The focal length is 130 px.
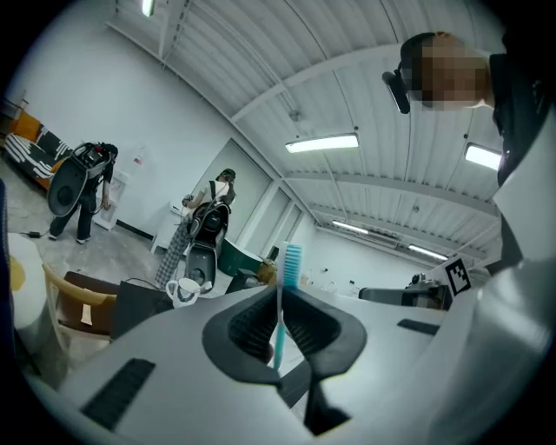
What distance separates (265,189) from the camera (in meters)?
3.490

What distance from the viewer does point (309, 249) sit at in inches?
211.88

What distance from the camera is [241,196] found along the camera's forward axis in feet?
9.991

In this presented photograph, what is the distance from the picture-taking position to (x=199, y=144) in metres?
2.006

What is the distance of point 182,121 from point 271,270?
3.592m

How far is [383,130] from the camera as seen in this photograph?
1174 mm

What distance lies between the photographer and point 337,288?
4212mm

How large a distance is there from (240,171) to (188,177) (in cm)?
113.1

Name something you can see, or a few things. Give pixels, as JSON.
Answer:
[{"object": "toothbrush", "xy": [289, 262]}]

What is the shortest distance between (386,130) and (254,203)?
3017 mm

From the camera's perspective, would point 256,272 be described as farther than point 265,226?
No

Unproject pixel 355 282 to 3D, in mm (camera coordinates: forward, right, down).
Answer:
(3984, 2745, 2136)

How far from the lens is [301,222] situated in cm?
472.5

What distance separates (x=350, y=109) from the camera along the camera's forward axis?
1.176 meters

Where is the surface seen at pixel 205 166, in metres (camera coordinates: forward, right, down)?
(2.214, -1.367, -1.061)

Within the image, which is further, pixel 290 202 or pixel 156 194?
pixel 290 202

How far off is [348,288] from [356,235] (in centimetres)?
190.4

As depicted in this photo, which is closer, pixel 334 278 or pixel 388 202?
pixel 388 202
